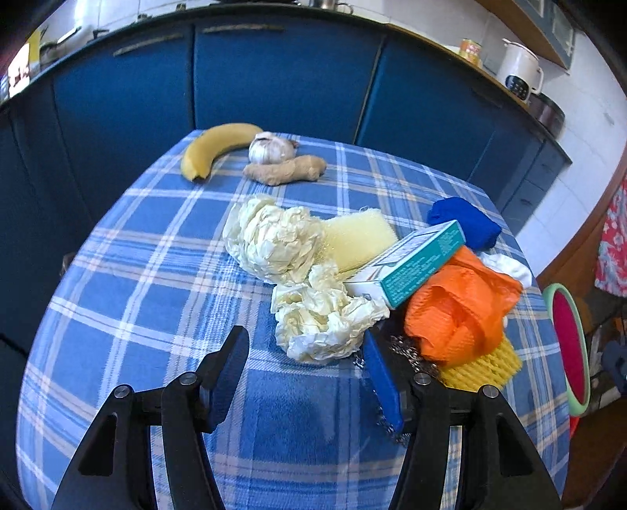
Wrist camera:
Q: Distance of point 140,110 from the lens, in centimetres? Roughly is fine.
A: 34 cm.
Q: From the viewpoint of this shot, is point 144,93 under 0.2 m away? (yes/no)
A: No.
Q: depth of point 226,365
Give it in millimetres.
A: 84 mm.
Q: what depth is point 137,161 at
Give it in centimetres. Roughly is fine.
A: 43 cm.
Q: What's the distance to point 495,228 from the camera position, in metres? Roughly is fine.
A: 0.21 m.
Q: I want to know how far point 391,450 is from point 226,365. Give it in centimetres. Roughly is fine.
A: 11 cm.
